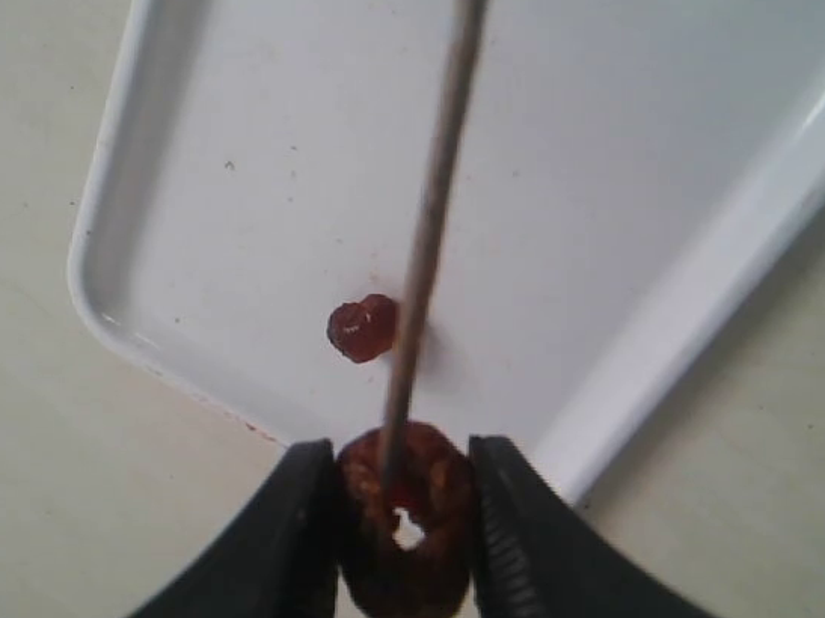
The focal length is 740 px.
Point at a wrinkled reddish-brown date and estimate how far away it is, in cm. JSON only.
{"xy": [410, 593], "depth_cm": 10.2}
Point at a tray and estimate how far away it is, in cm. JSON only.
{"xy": [668, 118], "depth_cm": 19.8}
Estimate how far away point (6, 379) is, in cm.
31.0
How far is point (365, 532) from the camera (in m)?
0.104
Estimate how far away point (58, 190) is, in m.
0.265
